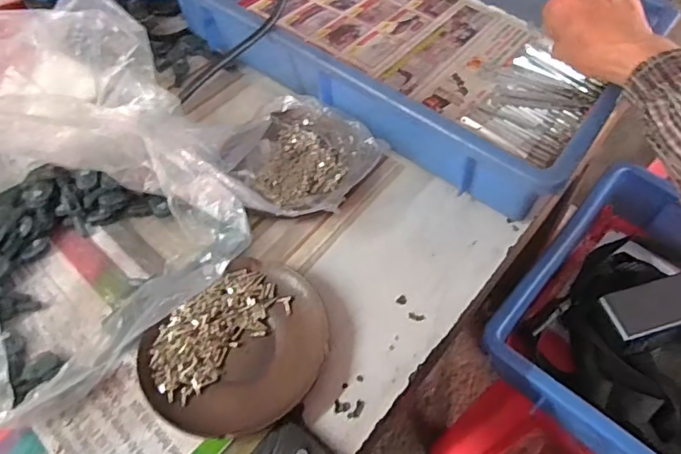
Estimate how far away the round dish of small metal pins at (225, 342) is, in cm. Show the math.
Edges: (158, 415), (317, 290)
True size ≈ 13.1 cm
Apparent size = √((317 − 158)² + (415 − 290)²) = 202 px
Focal length ≈ 520 px
Depth = focal length × true size / apparent size = 520 × 13.1 / 202 = 33.7 cm
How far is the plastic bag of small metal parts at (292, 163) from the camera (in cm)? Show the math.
Edges: (247, 208), (341, 115)
True size ≈ 10.8 cm
Apparent size = √((341 − 247)² + (208 − 115)²) = 132 px
Depth = focal length × true size / apparent size = 520 × 10.8 / 132 = 42.5 cm
